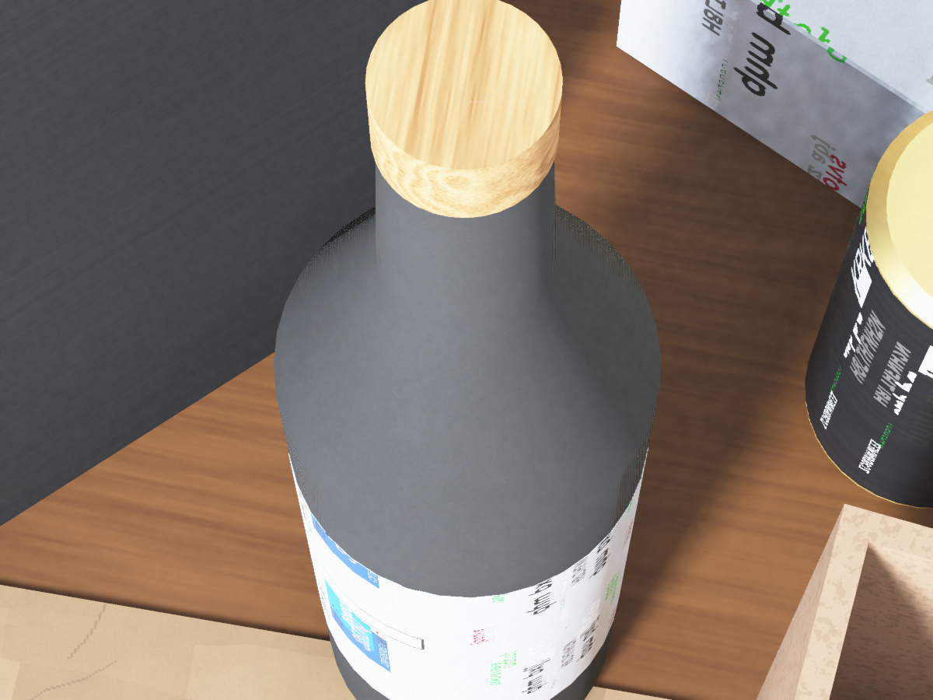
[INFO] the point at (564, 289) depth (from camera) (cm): 42.8
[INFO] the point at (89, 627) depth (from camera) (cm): 64.5
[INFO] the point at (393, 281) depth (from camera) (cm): 41.3
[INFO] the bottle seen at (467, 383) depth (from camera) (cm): 42.8
